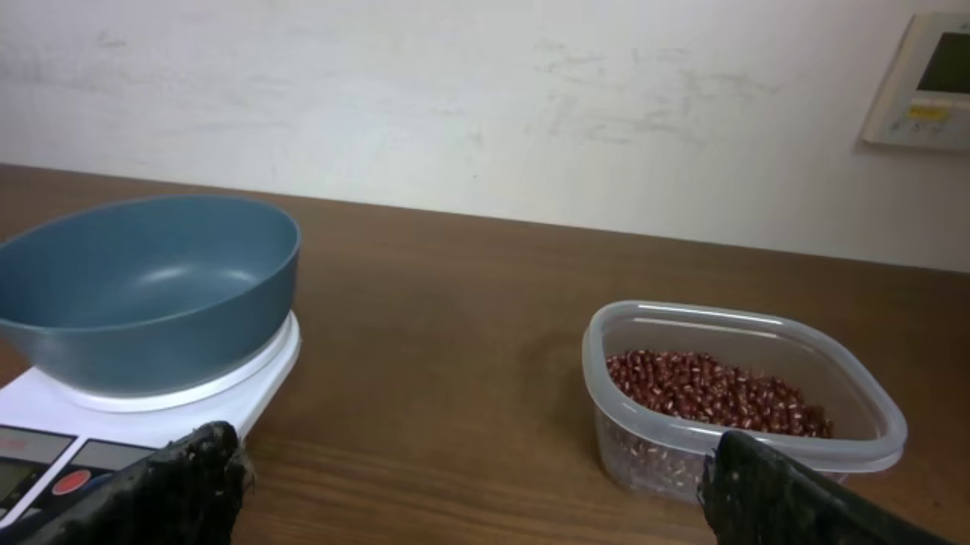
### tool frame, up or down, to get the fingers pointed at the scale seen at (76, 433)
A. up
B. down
B

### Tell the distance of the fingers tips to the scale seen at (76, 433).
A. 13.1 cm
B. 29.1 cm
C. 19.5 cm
B

